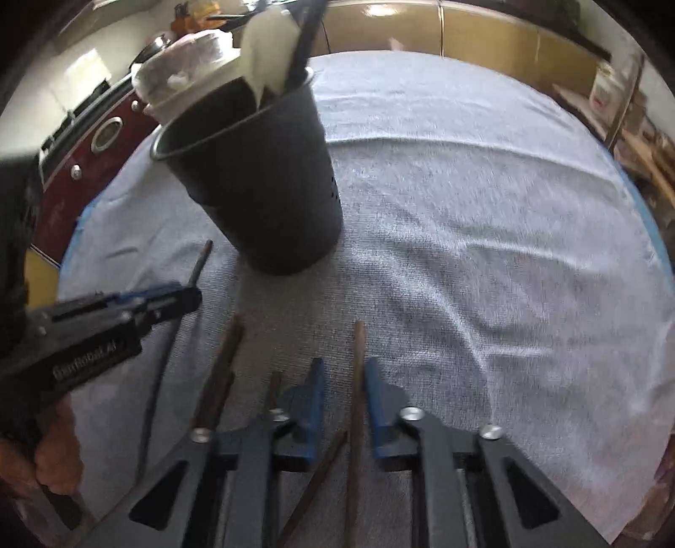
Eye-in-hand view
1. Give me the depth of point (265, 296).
It's roughly 6.0 in from the lens.
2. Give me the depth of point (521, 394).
It's roughly 4.2 in from the lens.
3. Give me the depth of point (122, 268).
It's roughly 7.7 in from the lens.
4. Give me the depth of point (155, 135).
It's roughly 13.5 in from the lens.
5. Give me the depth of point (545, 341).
It's roughly 4.4 in from the lens.
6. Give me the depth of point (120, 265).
It's roughly 7.8 in from the lens.
